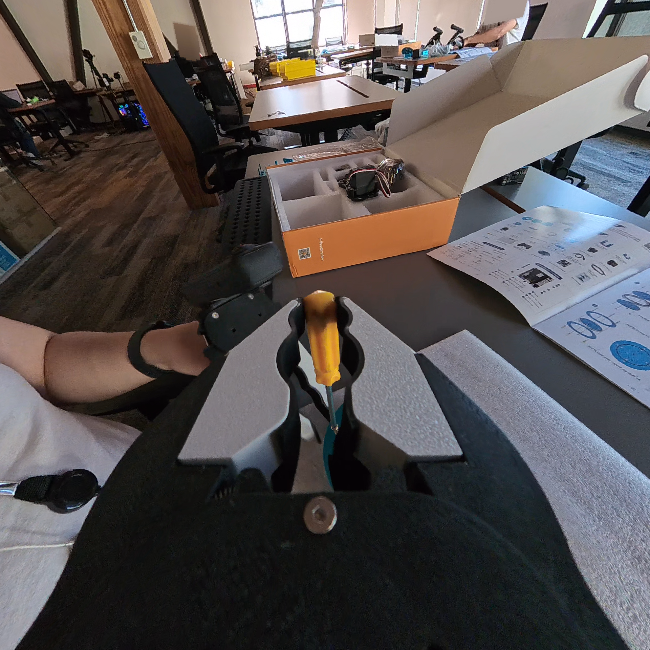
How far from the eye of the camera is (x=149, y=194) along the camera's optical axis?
3079 millimetres

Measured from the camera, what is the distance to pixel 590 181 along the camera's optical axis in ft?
6.876

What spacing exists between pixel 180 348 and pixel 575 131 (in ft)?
2.039

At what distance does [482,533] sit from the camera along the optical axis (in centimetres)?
4.8

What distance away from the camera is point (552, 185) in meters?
0.614

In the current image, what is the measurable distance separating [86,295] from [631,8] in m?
3.692

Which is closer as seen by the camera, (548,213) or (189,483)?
(189,483)

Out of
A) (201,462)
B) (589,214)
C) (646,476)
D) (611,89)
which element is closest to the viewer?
(201,462)

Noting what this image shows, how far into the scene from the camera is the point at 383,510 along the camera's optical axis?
51 mm

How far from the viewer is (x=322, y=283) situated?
45.7 centimetres

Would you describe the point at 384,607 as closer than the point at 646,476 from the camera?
Yes

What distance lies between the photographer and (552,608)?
40 mm

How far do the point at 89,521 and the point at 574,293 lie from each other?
1.644 feet

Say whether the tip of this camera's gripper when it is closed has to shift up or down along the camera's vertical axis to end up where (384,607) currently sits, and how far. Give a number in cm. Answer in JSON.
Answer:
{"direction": "down", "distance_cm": 5.5}

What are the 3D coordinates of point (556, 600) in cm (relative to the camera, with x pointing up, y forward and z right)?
(-4.1, 4.1, 3.5)

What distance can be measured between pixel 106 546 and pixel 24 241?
342.8cm

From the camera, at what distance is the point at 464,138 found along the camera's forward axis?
543mm

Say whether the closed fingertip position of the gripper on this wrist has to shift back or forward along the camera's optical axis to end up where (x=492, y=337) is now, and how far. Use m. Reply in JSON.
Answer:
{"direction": "forward", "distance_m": 0.190}

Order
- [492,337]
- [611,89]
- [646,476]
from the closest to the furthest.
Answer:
[646,476]
[492,337]
[611,89]

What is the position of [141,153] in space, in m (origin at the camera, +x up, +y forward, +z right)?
(2.917, 4.630, -3.124)

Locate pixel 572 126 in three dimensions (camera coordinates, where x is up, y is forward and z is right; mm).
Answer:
(289, 398, 360)

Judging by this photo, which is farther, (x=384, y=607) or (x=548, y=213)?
(x=548, y=213)

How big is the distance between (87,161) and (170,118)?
12.716ft

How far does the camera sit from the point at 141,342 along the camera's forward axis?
0.304 m

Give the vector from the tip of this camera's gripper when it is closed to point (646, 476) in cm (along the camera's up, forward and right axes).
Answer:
(-13.8, 7.2, 26.7)

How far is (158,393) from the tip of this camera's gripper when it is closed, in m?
0.416

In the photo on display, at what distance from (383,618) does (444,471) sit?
30mm
